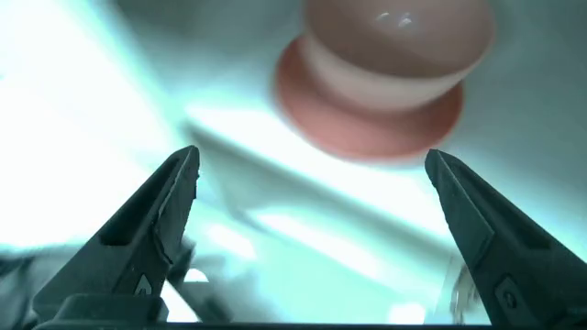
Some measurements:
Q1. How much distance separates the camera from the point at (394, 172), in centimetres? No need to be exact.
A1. 25 cm

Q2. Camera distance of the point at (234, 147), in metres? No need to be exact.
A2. 0.27 m

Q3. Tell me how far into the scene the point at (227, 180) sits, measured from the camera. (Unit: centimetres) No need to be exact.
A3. 26 cm

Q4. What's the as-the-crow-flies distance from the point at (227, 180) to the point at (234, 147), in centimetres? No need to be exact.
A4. 3 cm

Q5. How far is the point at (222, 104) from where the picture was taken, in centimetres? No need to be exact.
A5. 29 cm

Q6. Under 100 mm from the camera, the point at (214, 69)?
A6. No

